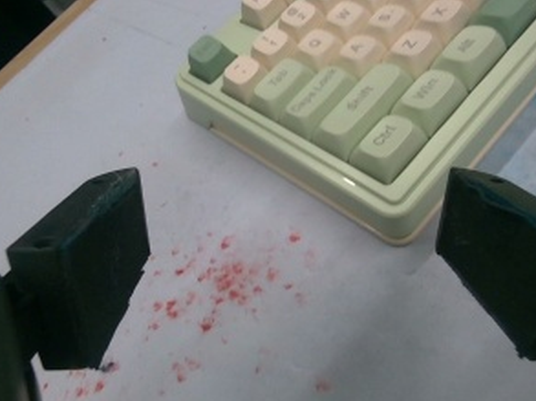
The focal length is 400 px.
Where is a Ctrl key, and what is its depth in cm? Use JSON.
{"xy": [211, 57], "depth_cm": 18.4}
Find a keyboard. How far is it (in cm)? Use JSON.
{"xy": [368, 92], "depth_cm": 14.7}
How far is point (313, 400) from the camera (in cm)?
13.1
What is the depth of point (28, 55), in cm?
41.0
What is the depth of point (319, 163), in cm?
15.0
